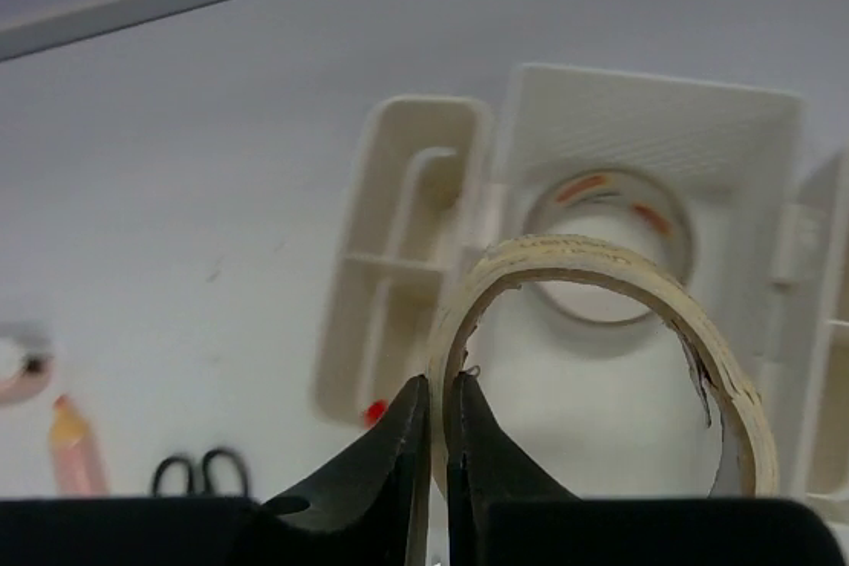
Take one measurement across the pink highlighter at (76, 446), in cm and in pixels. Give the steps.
Real size ≈ 2.5 cm
Edges: (52, 452), (95, 442)
Apparent size = √((95 - 52)² + (452 - 442)²) = 44 px
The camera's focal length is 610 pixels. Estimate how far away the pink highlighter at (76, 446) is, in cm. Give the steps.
Distance = focal length · real size / apparent size = 610 · 2.5 / 44 = 34.7 cm
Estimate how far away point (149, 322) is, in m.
0.376
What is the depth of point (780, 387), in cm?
20.8
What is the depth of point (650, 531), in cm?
3.3
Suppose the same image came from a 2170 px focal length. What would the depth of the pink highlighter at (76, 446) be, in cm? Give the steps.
Distance = focal length · real size / apparent size = 2170 · 2.5 / 44 = 123.3 cm
